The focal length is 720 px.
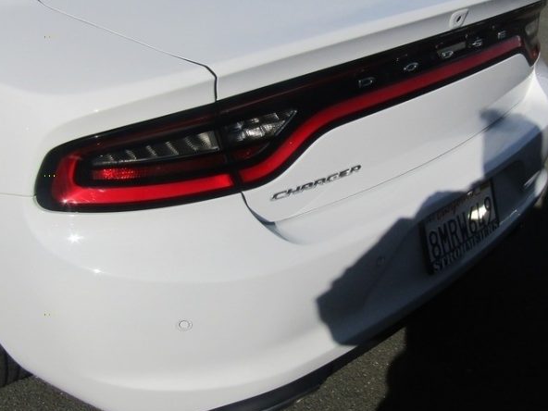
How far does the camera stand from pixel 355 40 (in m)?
1.65

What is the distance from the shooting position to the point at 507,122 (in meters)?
2.22

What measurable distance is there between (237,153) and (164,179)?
17 cm

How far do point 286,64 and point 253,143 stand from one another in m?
0.19

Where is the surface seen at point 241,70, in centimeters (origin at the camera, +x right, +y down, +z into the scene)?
(-7, -28, 150)

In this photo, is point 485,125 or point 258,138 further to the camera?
point 485,125

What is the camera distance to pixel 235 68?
1.50 m

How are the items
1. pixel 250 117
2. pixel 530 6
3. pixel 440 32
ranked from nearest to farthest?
1. pixel 250 117
2. pixel 440 32
3. pixel 530 6

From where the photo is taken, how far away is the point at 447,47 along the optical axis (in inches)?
74.7

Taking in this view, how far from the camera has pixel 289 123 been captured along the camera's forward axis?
1605 millimetres

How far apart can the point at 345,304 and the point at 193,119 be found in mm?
599

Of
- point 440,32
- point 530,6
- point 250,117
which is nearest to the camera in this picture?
point 250,117

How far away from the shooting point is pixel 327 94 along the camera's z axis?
165cm

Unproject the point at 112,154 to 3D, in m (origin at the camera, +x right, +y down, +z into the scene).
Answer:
(-0.33, -0.11, 1.50)

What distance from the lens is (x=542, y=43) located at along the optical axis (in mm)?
6161

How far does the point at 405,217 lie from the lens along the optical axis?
1803 mm

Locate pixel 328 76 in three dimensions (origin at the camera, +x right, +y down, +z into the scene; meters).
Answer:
(0.12, -0.29, 1.63)

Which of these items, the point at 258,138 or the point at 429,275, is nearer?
the point at 258,138

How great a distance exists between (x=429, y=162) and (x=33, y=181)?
1.01 m

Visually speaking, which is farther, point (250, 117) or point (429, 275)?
point (429, 275)

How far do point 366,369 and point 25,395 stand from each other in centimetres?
114

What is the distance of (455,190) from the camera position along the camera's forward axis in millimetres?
1944

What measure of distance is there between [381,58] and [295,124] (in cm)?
29
